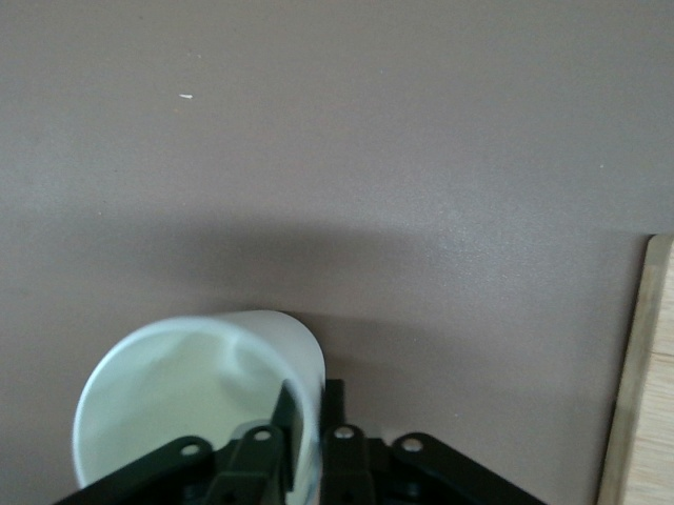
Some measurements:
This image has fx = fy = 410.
The point at (x=577, y=176) lies at roughly 0.183m from the camera.
Seen from the camera, the point at (x=222, y=36) lies at a depth of 0.194m.
From the viewpoint of this photo, the point at (x=563, y=275) is 0.183m away.
The distance separating the point at (x=222, y=36) and the point at (x=563, y=275) is roughly 0.195m.
In this image, the depth of the point at (x=383, y=304) is roughly 0.190m.
